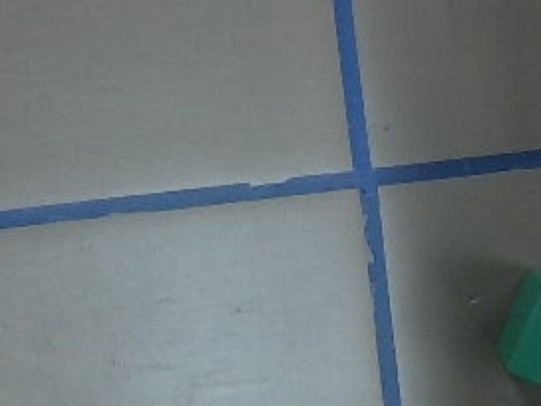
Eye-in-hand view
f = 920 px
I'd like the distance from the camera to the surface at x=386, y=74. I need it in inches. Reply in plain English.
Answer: The surface at x=386, y=74 lies at roughly 19 inches from the camera.
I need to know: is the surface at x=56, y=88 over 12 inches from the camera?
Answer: Yes.
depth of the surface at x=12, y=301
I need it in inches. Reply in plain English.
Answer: Seen from the camera, the surface at x=12, y=301 lies at a depth of 21 inches.
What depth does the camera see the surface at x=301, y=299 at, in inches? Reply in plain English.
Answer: In this image, the depth of the surface at x=301, y=299 is roughly 20 inches.
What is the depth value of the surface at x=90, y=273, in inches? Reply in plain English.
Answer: From where the picture was taken, the surface at x=90, y=273 is about 20 inches away.
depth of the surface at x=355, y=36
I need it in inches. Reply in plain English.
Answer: The depth at the surface at x=355, y=36 is 19 inches.
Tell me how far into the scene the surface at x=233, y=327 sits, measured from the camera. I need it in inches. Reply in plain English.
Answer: From where the picture was taken, the surface at x=233, y=327 is about 20 inches away.
